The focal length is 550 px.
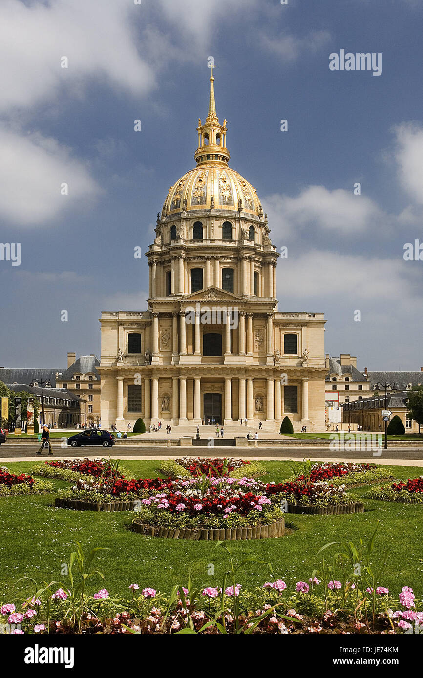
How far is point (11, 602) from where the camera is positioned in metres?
7.71

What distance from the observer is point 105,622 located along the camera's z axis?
6.28 metres

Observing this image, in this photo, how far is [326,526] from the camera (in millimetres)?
13414

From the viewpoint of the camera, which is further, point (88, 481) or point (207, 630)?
point (88, 481)

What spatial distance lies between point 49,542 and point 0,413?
59.8 meters

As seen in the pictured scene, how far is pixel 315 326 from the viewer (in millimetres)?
77750

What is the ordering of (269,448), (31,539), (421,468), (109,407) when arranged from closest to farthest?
(31,539)
(421,468)
(269,448)
(109,407)

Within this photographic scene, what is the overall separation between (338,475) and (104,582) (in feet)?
45.2

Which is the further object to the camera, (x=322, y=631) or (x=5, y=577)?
(x=5, y=577)

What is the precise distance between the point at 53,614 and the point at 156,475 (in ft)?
53.5

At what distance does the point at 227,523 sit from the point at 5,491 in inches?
333

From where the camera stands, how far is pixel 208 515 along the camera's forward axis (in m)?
12.8

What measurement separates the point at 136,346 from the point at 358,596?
72.1 metres

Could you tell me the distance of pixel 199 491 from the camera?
14641 millimetres

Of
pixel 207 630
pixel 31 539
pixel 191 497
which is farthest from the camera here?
pixel 191 497

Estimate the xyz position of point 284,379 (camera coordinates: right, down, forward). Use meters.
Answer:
(9.90, 5.53, 75.06)

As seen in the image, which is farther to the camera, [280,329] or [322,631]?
[280,329]

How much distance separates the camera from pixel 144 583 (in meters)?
8.70

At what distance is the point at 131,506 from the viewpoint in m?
15.3

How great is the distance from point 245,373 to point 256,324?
24.4ft

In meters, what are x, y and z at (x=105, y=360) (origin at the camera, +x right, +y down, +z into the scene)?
(-14.63, 3.01, 76.62)

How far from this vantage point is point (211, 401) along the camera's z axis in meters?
74.4

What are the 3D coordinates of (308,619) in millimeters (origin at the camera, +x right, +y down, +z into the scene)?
(1165, 3371, 6652)
